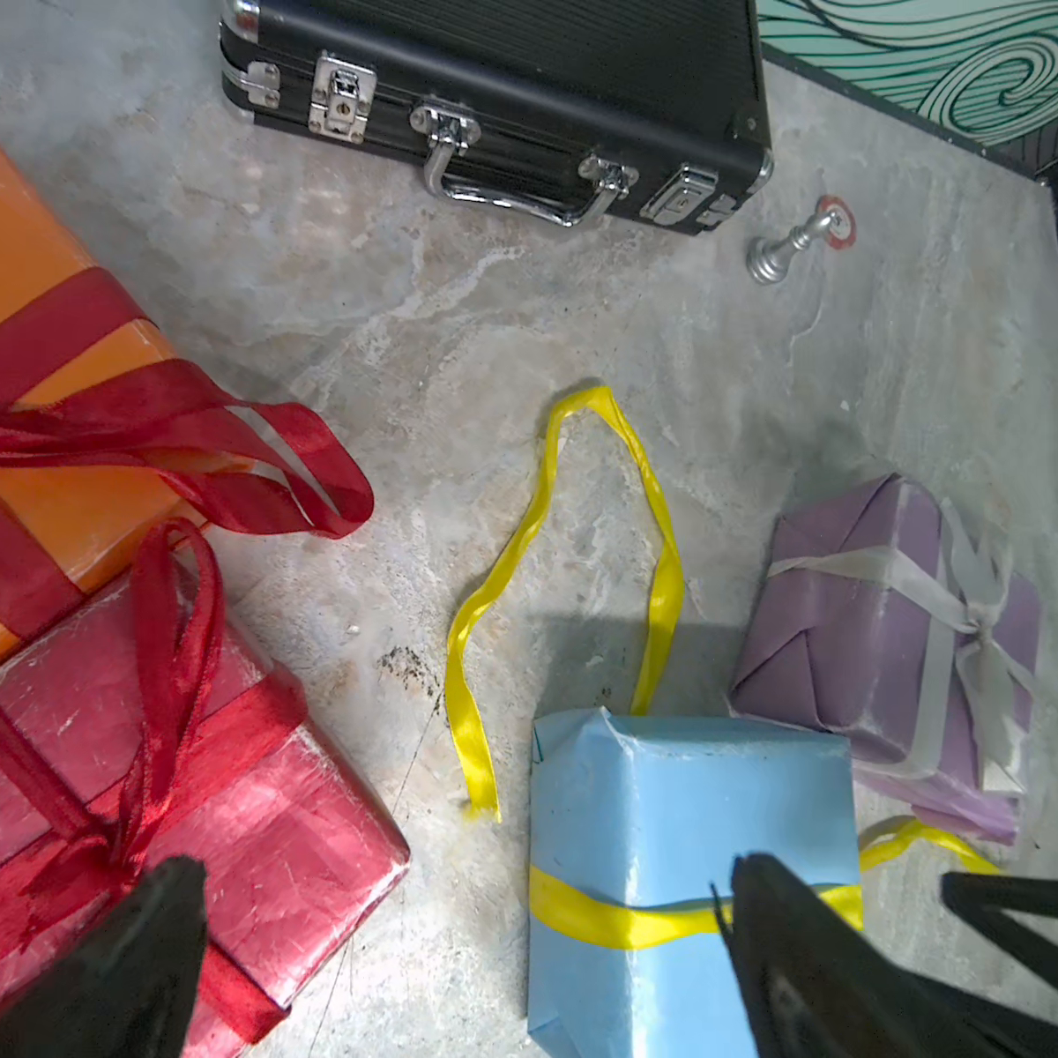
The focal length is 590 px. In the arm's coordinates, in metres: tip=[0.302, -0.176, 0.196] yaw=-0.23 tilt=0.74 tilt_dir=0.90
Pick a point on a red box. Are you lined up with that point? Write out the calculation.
Red box: pixel (297, 839)
Going straight down, the gripper lands at: (343, 762)
Offset right in the picture ≈ -0.014 m
Offset up in the picture ≈ -0.022 m
Picture right, in the arm's axes = (cos(yaw), sin(yaw)) = (cos(-0.23), sin(-0.23)) = (0.974, -0.228)
Picture up, in the arm's axes = (-sin(yaw), cos(yaw)) = (0.228, 0.974)
Move = offset right × picture right + offset up × picture up = -0.014 × (0.974, -0.228) + (-0.022) × (0.228, 0.974) = (-0.019, -0.018) m
Goal = tip + move = (0.302, -0.176) + (-0.019, -0.018) = (0.283, -0.194) m
Distance to move = √((-0.019)² + (-0.018)²) = 0.026 m
Lined up (within 0.02 m)? 0.026 ≥ 0.02, so no
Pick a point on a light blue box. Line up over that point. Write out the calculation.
Light blue box: pixel (656, 795)
Going straight down, the gripper lands at: (343, 762)
Offset right in the picture ≈ 0.122 m
Offset up in the picture ≈ -0.019 m
Picture right, in the arm's axes = (cos(yaw), sin(yaw)) = (cos(-0.23), sin(-0.23)) = (0.974, -0.228)
Picture up, in the arm's axes = (-sin(yaw), cos(yaw)) = (0.228, 0.974)
Move = offset right × picture right + offset up × picture up = 0.122 × (0.974, -0.228) + (-0.019) × (0.228, 0.974) = (0.114, -0.046) m
Goal = tip + move = (0.302, -0.176) + (0.114, -0.046) = (0.416, -0.222) m
Distance to move = √(0.114² + (-0.046)²) = 0.123 m
Lined up before the move (within 0.02 m)? 0.123 ≥ 0.02, so no
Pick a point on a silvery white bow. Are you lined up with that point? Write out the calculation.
Silvery white bow: pixel (962, 597)
Going straight down, the gripper lands at: (343, 762)
Offset right in the picture ≈ 0.333 m
Offset up in the picture ≈ 0.061 m
Picture right, in the arm's axes = (cos(yaw), sin(yaw)) = (cos(-0.23), sin(-0.23)) = (0.974, -0.228)
Picture up, in the arm's axes = (-sin(yaw), cos(yaw)) = (0.228, 0.974)
Move = offset right × picture right + offset up × picture up = 0.333 × (0.974, -0.228) + 0.061 × (0.228, 0.974) = (0.338, -0.017) m
Goal = tip + move = (0.302, -0.176) + (0.338, -0.017) = (0.640, -0.193) m
Distance to move = √(0.338² + (-0.017)²) = 0.338 m
Lined up (within 0.02 m)? 0.338 ≥ 0.02, so no
